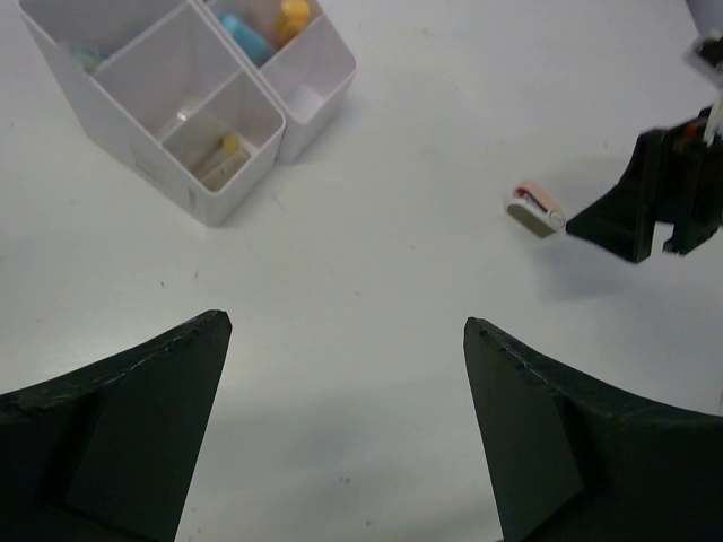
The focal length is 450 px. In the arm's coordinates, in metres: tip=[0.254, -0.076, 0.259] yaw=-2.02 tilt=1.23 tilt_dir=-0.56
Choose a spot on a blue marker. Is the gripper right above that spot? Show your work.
Blue marker: pixel (246, 38)
Where the gripper would land: (263, 383)
Offset right in the image: about -0.046 m
Offset up in the image: about 0.256 m
Image right, in the arm's axes = (cos(yaw), sin(yaw)) = (cos(-2.02), sin(-2.02)) = (-0.434, -0.901)
Image up, in the arm's axes = (-sin(yaw), cos(yaw)) = (0.901, -0.434)
Move = offset right * image right + offset up * image up = -0.046 * (-0.434, -0.901) + 0.256 * (0.901, -0.434) = (0.251, -0.070) m
Target = tip + move = (0.254, -0.076) + (0.251, -0.070) = (0.505, -0.146) m
Distance to move = sqrt(0.251^2 + (-0.070)^2) = 0.261 m
Lined up (within 0.02 m)? 0.261 >= 0.02, so no
